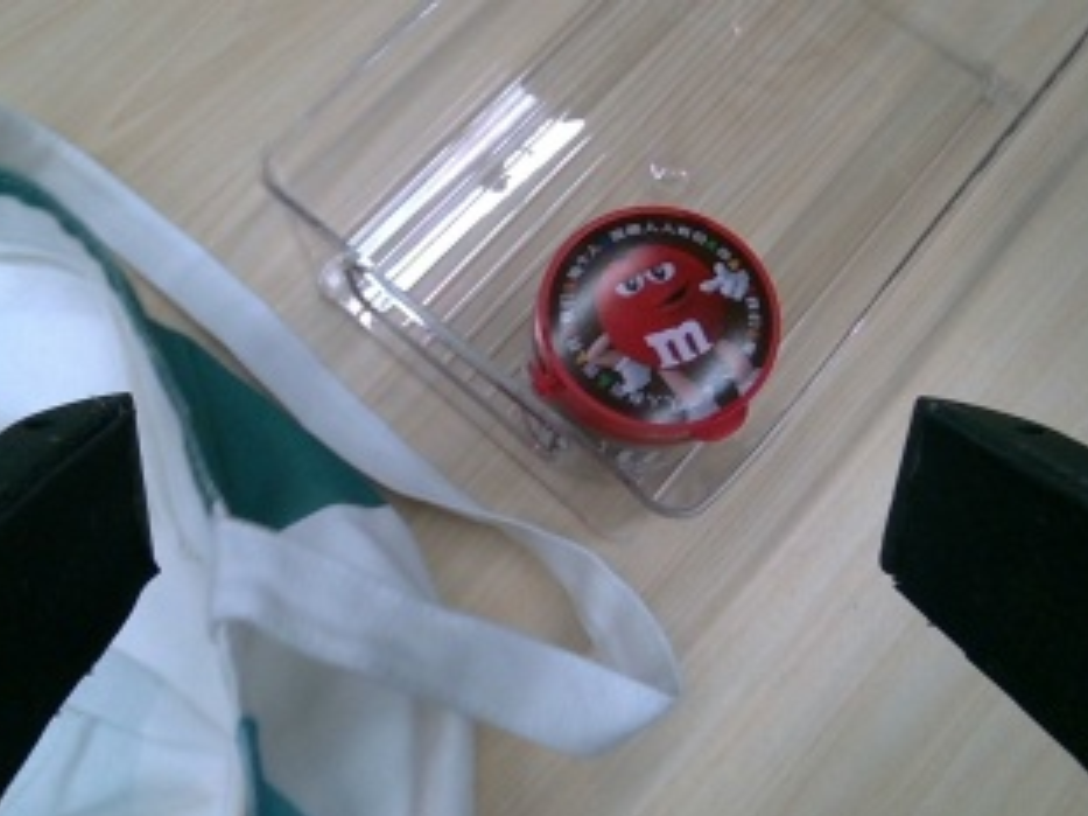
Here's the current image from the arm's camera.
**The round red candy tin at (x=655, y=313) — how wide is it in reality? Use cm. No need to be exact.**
Around 6 cm

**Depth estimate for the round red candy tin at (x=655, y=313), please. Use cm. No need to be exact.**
Around 20 cm

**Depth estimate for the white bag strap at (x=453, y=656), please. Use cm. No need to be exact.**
Around 18 cm

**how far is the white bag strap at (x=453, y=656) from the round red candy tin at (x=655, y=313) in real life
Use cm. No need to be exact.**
Around 10 cm

